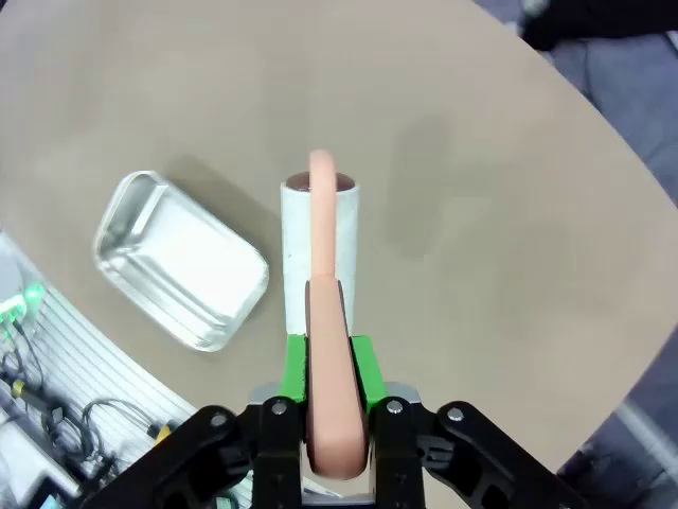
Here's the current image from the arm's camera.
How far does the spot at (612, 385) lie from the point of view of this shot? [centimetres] 42 centimeters.
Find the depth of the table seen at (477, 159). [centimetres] 38 centimeters.
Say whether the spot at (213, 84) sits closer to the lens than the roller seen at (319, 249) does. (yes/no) No.
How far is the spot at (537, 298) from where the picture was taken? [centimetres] 40 centimeters.
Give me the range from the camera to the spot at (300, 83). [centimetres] 37 centimeters.
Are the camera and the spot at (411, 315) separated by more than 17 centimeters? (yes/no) Yes.
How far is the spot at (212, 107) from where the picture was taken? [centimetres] 38 centimeters.
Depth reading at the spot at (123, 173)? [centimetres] 41 centimeters.
